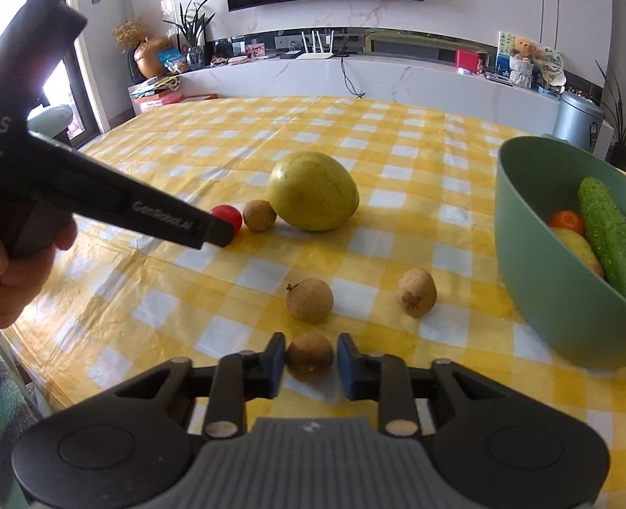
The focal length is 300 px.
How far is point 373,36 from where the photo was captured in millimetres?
1475

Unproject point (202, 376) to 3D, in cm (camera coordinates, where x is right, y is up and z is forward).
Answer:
(-3.4, -3.7, 8.5)

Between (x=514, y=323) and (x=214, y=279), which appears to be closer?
(x=514, y=323)

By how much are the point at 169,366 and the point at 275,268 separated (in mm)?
136

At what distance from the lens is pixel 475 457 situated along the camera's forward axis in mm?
43

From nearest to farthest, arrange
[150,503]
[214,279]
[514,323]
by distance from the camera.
[150,503], [514,323], [214,279]

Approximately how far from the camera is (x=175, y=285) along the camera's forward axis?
8.25 inches

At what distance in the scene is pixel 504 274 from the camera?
167 mm

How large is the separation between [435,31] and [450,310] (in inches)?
72.37

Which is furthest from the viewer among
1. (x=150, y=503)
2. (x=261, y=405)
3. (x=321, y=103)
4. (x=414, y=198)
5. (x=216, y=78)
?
(x=216, y=78)

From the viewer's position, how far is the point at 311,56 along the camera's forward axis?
1.510 meters

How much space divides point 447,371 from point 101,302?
24.1cm

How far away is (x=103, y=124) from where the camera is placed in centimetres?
206.9

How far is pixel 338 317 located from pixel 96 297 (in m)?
0.195

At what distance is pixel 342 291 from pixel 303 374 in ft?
0.250

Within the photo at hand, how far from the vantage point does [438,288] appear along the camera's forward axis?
190 millimetres

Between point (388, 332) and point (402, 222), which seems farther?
point (402, 222)

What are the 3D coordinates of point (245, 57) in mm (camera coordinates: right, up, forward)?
(-443, 1305, 1694)

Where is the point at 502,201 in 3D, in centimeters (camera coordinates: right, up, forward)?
(10.7, 3.1, 14.8)

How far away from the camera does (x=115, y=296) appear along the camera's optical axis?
0.675ft

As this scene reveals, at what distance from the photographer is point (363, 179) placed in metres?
0.292

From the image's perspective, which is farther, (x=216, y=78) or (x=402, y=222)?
(x=216, y=78)

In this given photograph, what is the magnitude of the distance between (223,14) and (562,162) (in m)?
2.287
